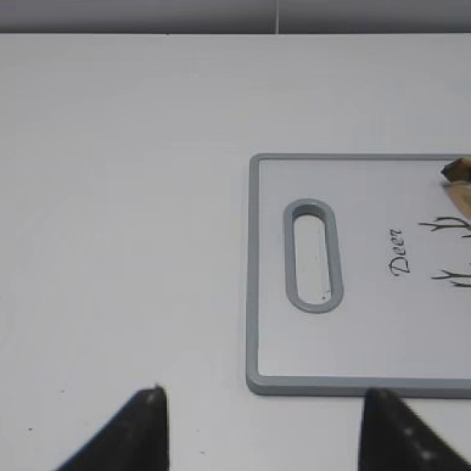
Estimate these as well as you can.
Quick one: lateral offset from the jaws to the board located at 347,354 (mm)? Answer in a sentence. The arm's lateral step to align the jaws with the board located at 347,354 is 57 mm right.
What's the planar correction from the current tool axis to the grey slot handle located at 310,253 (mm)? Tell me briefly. Move the gripper 39 mm right and 70 mm down.
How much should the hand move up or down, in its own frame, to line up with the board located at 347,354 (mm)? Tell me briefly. Move the gripper 112 mm down.
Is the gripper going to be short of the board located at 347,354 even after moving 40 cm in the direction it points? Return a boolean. False
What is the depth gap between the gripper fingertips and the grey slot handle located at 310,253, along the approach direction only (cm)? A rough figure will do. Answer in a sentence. Counting only the direction the gripper points, the grey slot handle located at 310,253 is ahead of the jaw tips by 32 cm.
